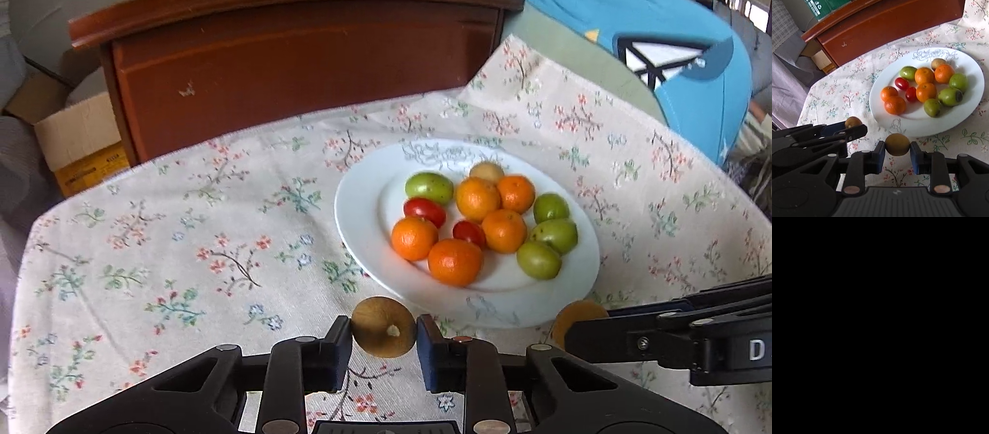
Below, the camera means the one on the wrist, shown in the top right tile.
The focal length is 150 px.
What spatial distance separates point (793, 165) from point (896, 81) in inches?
8.36

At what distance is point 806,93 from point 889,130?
499mm

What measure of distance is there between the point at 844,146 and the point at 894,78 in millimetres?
188

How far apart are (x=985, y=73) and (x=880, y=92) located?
187 mm

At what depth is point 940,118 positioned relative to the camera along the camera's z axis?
0.198 m

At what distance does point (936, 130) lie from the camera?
187 mm

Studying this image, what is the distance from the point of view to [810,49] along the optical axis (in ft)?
1.980

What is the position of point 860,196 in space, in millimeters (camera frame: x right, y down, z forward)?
(-9, 36, 55)

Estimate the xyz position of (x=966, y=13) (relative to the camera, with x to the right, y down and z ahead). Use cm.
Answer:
(20.6, -23.7, 28.1)

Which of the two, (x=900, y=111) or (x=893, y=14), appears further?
(x=893, y=14)

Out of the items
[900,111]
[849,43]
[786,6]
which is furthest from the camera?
[786,6]

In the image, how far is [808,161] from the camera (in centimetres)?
12.2

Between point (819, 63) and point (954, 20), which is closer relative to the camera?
point (954, 20)

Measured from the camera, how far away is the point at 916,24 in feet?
1.136

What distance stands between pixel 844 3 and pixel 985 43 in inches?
13.01

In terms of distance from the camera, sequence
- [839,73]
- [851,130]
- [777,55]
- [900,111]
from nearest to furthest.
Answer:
1. [851,130]
2. [900,111]
3. [839,73]
4. [777,55]

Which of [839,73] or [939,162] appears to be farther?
[839,73]

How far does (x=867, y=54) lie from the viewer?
414 mm

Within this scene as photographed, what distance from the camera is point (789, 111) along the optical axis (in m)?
0.614

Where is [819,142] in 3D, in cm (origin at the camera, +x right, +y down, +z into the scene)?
(-6.7, 3.6, 15.5)

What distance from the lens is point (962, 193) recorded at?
0.048m

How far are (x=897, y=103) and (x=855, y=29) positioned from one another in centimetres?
25.6

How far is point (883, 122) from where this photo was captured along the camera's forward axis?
23.6 centimetres
